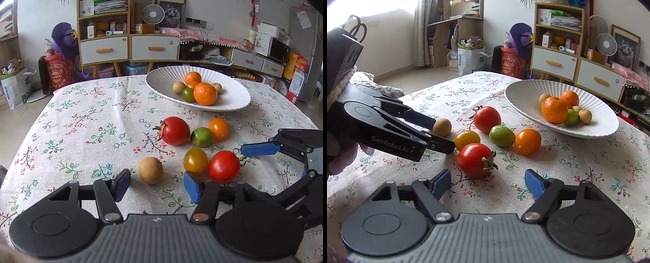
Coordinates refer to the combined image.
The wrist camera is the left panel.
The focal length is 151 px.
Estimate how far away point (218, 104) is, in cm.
25.5
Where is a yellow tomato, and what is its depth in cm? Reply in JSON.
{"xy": [195, 161], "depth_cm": 15.5}
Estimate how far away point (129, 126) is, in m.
0.225
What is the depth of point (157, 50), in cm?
101.5
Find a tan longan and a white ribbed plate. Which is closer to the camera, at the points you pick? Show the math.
Tan longan: at (150, 170), depth ≈ 14.7 cm
White ribbed plate: at (232, 101), depth ≈ 24.9 cm
Depths: 14.7 < 24.9
Answer: tan longan
